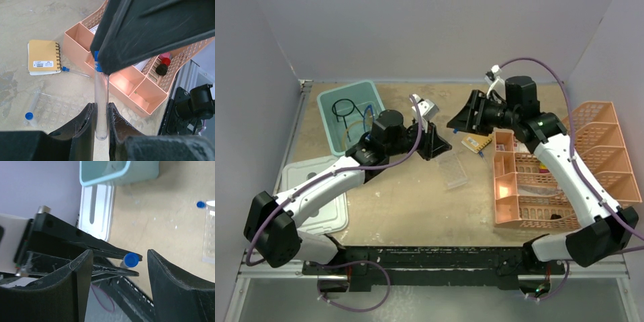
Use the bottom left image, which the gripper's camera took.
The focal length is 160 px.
How far must the jaws travel forward to reach the level of the tub at (143, 165)? Measure in m. Digits only. -> 0.288
The tub at (143, 165) sits on which side of the fingers, left or right? -> right
